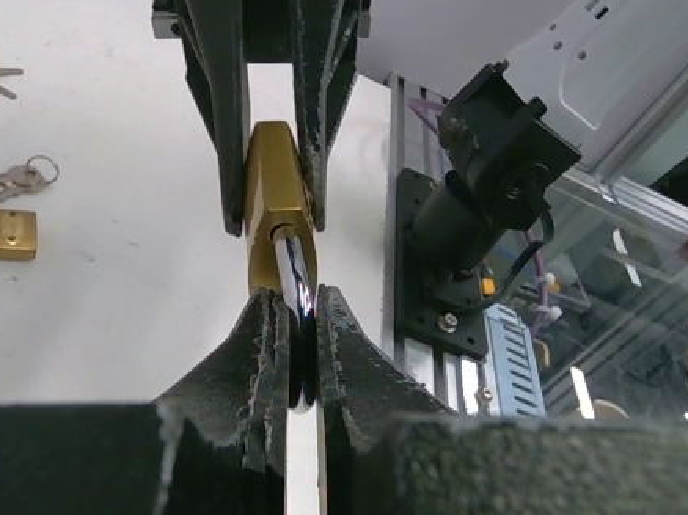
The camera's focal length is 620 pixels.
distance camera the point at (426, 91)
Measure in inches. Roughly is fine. 29
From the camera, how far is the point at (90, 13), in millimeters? 518
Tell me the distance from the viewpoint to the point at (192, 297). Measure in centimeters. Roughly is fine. 36
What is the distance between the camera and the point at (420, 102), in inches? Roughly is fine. 28
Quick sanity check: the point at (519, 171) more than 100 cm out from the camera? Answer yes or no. No.
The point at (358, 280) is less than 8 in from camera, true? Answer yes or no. No.
